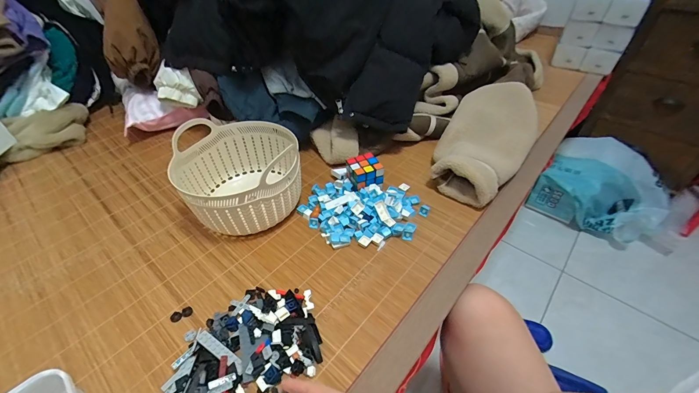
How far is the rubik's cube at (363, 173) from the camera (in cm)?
63.9
